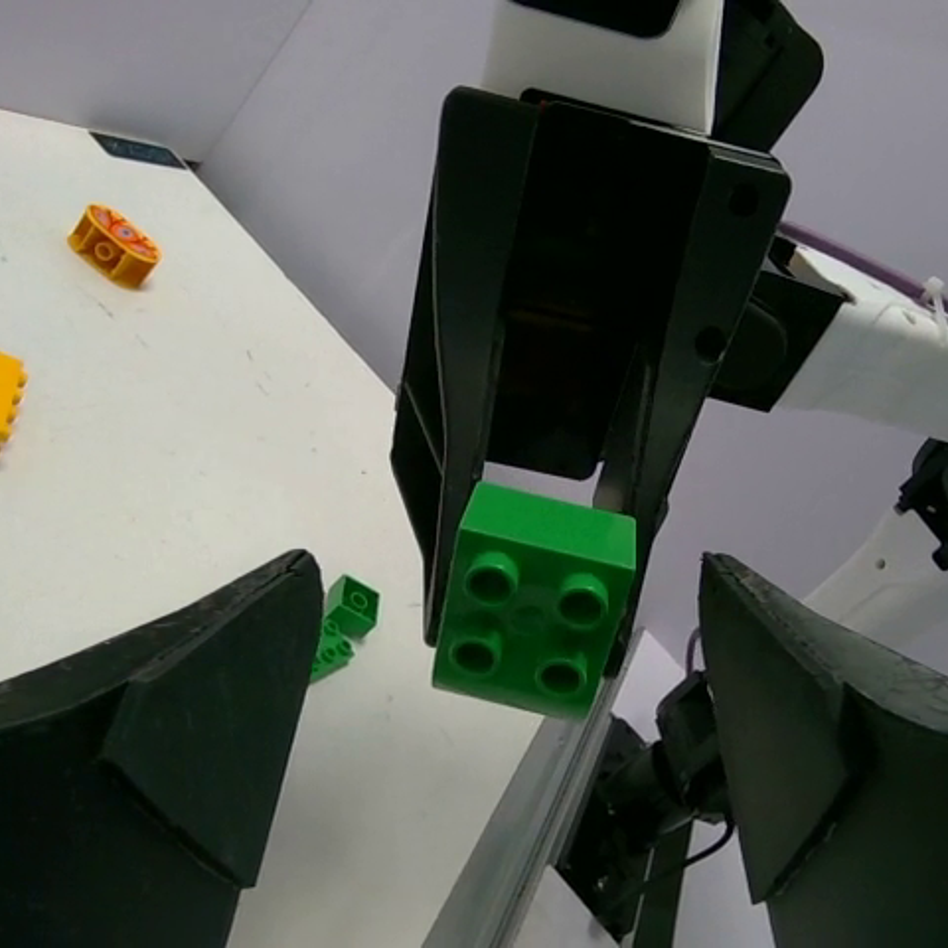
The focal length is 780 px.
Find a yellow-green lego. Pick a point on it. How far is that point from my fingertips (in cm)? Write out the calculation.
Where the fingertips would meet: pixel (506, 568), depth ≈ 14.9 cm
Yellow-green lego: pixel (542, 563), depth ≈ 13.5 cm
Forward = object depth - fingertip depth = 13.5 - 14.9 = -1.4 cm
Right of the fingertips ≈ 0.7 cm
Down from the fingertips ≈ -0.2 cm
Distance = √(forward² + right² + down²) = √((-1.4)² + 0.7² + (-0.2)²) = 1.6 cm
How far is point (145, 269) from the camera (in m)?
0.623
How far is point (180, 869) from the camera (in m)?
0.091
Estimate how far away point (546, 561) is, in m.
0.135
